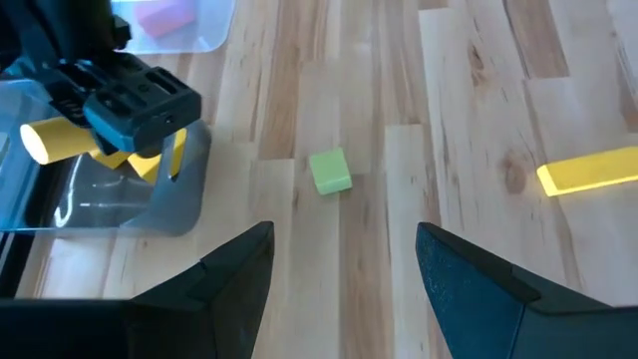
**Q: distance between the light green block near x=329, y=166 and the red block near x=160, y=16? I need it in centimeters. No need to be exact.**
28

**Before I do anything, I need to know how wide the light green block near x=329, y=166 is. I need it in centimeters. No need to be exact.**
3

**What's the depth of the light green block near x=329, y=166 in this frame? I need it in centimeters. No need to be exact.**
28

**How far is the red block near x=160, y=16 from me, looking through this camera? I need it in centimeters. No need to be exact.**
38

